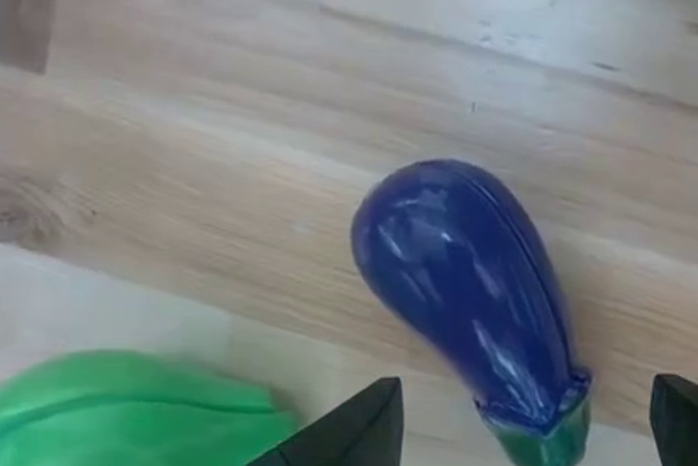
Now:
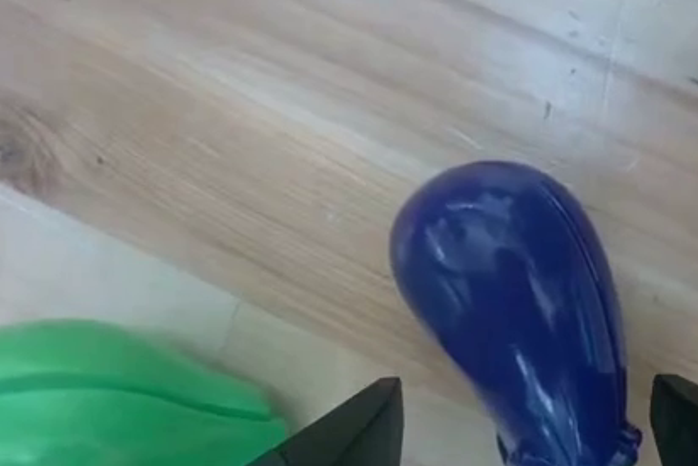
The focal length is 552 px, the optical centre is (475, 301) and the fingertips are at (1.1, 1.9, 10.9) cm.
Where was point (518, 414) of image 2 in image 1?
[486, 377]
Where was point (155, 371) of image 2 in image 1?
[168, 383]
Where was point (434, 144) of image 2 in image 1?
[379, 152]
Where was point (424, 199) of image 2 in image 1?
[373, 201]
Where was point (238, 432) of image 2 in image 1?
[249, 426]
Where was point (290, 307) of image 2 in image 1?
[279, 314]
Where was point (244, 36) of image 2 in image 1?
[199, 82]
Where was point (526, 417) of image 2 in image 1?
[493, 379]
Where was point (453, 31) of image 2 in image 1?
[376, 51]
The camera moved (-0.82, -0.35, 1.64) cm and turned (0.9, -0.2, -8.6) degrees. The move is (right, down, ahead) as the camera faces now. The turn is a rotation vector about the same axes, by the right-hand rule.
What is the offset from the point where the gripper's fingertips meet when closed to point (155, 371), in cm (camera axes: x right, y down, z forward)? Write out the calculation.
Same point in image 1: (168, 383)
Lens distortion: small
Corrected for the turn = (168, 383) rotated by (-0.9, 0.2, 8.6) degrees = (161, 345)
Shift in y = 345 − 371 = -26 px
Pixels from centre = 345 − 301 = 44 px
Depth = (focal length × move down − pixels from centre × move ahead) ÷ shift = (552 × (-0.35) − 44 × 1.64) ÷ (-26) = (-193.2 − 72.16) ÷ (-26) = -265.36 ÷ (-26) = 10.2 cm
Right of the camera = (x − centre x) × depth ÷ focal length = (155 − 475) × 10.2 ÷ 552 = -5.9 cm
Down from the camera = (y − centre y) × depth ÷ focal length = (371 − 301) × 10.2 ÷ 552 = 1.3 cm
Offset = (right, down, depth) − fingertips = (-5.9, 1.3, 10.2) − (1.1, 1.9, 10.9) = (-7.0, -0.6, -0.7) cm
Would closing now pinch that exact spot? no
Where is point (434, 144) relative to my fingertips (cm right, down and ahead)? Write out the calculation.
Same point in image 1: (379, 152)
Lens distortion: small
Corrected for the turn = (379, 152) rotated by (-0.9, 0.2, 8.6) degrees = (404, 149)
Shift in x = 404 − 434 = -30 px
Pixels from centre = 404 − 475 = -71 px
Depth = (focal length × move right − pixels from centre × move ahead) ÷ shift = (552 × (-0.82) − (-71) × 1.64) ÷ (-30) = (-452.64 − (-116.44)) ÷ (-30) = -336.2 ÷ (-30) = 11.2 cm
Right of the camera = (x − centre x) × depth ÷ focal length = (434 − 475) × 11.2 ÷ 552 = -0.8 cm
Down from the camera = (y − centre y) × depth ÷ focal length = (144 − 301) × 11.2 ÷ 552 = -3.2 cm
Offset = (right, down, depth) − fingertips = (-0.8, -3.2, 11.2) − (1.1, 1.9, 10.9) = (-1.9, -5.1, 0.3) cm
Would closing now pinch that exact spot? no
